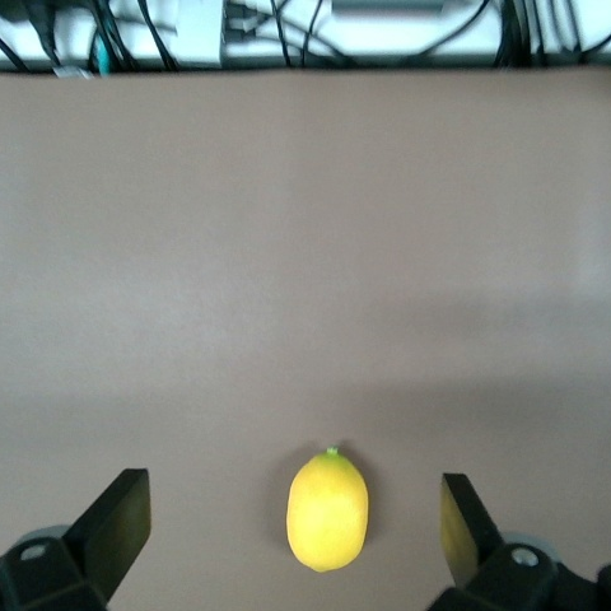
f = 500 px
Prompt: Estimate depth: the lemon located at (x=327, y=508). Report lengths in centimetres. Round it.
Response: 36 centimetres.

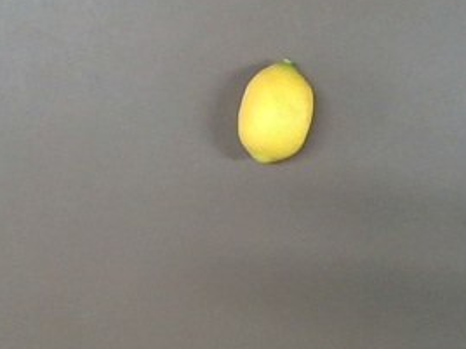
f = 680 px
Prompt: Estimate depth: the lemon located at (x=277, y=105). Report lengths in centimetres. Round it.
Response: 57 centimetres.

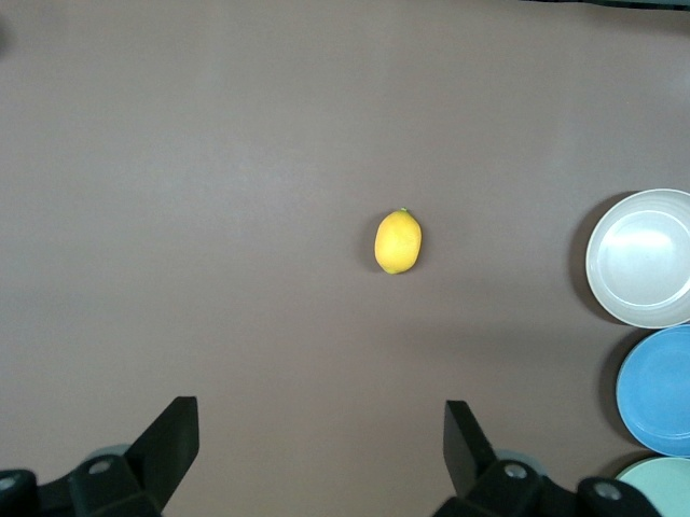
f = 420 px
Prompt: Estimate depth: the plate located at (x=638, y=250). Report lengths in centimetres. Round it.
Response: 59 centimetres.

